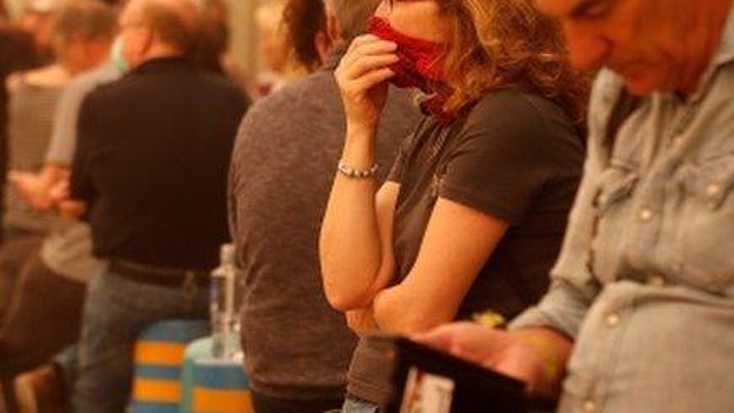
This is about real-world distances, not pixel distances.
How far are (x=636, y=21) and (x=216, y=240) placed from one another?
10178 mm

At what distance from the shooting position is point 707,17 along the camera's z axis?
5.39m

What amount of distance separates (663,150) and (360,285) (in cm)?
252

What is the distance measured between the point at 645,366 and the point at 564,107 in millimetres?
2443

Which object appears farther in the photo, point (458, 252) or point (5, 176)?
point (5, 176)

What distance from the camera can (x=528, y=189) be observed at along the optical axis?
7.48 metres

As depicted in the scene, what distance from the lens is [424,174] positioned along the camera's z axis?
7.93 meters

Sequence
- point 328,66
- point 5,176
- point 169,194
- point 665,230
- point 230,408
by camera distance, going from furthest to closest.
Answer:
point 5,176
point 169,194
point 230,408
point 328,66
point 665,230

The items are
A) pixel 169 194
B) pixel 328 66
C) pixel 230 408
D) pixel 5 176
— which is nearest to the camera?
pixel 328 66

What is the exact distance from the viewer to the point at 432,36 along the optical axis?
7932mm

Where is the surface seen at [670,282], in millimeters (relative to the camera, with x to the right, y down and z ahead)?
(340, 85, 5391)

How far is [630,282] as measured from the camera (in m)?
5.50

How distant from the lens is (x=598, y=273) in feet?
18.6

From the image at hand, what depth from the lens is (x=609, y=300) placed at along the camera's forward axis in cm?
553

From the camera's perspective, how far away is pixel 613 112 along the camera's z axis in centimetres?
581

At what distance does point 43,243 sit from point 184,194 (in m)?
2.71

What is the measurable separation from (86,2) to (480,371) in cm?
1305

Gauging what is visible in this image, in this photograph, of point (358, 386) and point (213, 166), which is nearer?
point (358, 386)

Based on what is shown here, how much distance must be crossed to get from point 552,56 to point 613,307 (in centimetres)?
231

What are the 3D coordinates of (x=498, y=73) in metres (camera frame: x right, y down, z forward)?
(0.21, -0.21, 7.76)

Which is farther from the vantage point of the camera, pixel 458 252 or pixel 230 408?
pixel 230 408

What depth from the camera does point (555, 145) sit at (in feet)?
24.8

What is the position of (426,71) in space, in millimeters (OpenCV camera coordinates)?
(97, -223, 7937)
